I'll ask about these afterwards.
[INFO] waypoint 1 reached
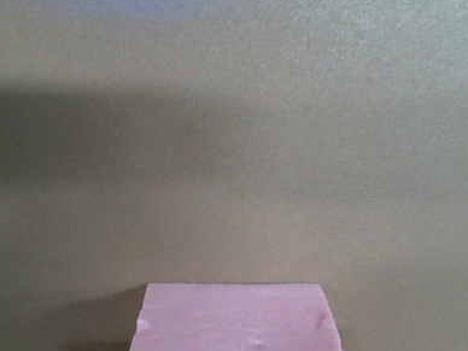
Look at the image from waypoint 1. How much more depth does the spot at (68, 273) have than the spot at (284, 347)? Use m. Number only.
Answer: 0.027
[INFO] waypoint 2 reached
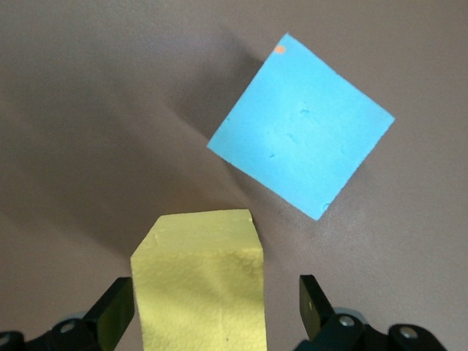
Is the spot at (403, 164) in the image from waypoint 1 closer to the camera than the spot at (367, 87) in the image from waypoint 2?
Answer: yes
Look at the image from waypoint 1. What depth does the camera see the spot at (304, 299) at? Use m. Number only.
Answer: 0.149
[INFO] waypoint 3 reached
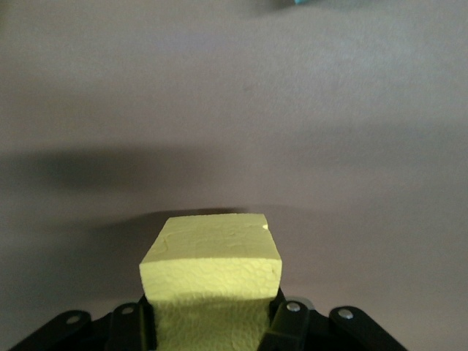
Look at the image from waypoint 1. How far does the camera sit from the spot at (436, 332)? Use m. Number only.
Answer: 0.164
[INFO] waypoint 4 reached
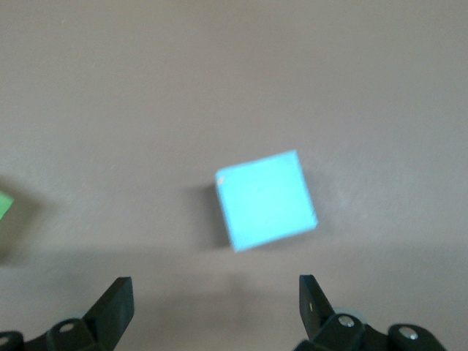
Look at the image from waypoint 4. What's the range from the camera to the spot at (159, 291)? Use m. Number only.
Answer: 0.242
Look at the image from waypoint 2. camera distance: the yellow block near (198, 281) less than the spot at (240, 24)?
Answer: yes
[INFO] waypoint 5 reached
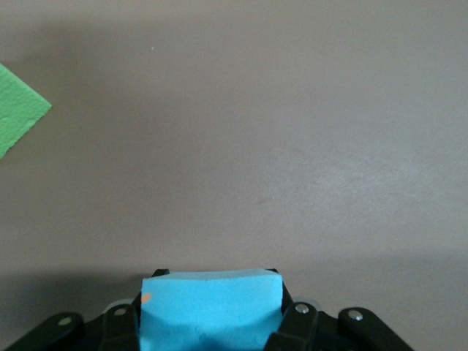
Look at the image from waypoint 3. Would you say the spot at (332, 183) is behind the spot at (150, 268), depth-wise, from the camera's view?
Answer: yes
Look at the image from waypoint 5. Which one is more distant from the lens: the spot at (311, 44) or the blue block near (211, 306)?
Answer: spot at (311, 44)
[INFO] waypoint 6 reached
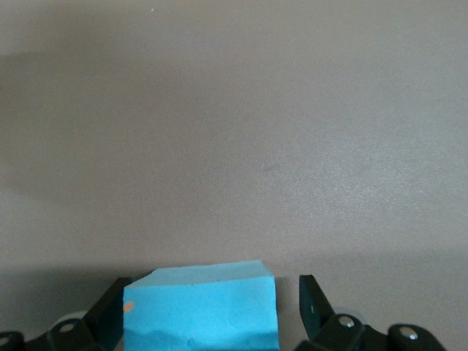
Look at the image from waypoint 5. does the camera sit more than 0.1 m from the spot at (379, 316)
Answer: yes
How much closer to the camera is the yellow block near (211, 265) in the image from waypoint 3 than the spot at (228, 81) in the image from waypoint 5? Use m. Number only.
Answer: 0.095
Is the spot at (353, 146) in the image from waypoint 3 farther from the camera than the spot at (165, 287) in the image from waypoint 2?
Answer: yes
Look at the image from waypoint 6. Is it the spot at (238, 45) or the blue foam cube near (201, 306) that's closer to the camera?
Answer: blue foam cube near (201, 306)
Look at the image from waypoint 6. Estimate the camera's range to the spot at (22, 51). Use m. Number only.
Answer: 0.195
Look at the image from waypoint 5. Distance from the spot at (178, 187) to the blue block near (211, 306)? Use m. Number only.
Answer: 0.097
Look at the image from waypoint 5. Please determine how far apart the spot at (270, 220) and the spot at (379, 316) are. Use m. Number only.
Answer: 0.091
